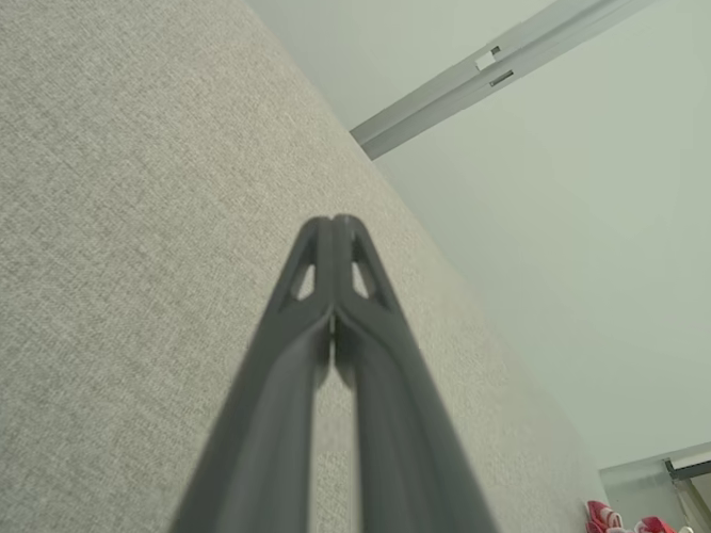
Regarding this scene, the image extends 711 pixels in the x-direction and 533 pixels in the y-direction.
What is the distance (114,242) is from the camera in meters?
0.183

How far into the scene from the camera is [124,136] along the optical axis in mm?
204

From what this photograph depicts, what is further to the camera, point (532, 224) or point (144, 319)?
point (532, 224)

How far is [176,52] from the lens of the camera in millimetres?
257

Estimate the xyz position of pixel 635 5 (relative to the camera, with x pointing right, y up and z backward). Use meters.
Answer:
(0.331, 0.305, -0.603)

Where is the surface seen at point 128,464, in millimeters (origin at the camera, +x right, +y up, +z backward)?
(-70, -61, -163)

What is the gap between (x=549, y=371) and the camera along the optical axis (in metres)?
1.039

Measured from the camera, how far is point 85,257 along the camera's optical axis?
0.171m

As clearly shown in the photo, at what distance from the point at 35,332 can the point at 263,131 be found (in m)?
0.185

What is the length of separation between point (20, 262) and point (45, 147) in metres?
0.045

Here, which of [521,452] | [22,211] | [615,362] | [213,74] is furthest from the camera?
[615,362]

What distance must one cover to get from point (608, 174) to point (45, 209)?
77.4 cm

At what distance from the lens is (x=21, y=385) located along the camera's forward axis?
14.3 cm

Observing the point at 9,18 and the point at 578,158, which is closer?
the point at 9,18

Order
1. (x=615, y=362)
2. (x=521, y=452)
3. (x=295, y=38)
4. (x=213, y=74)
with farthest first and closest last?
(x=615, y=362) > (x=295, y=38) > (x=521, y=452) > (x=213, y=74)

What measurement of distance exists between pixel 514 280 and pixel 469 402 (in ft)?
1.854

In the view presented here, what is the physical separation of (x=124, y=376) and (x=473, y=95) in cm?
65.9

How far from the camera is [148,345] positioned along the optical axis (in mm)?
181

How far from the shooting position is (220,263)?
0.736ft

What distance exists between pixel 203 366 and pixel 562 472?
43.4 cm

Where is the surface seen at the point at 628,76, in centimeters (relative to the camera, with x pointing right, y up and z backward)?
(35.4, 24.6, -67.7)

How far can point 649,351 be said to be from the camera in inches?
38.24

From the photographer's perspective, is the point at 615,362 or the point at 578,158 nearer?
the point at 578,158
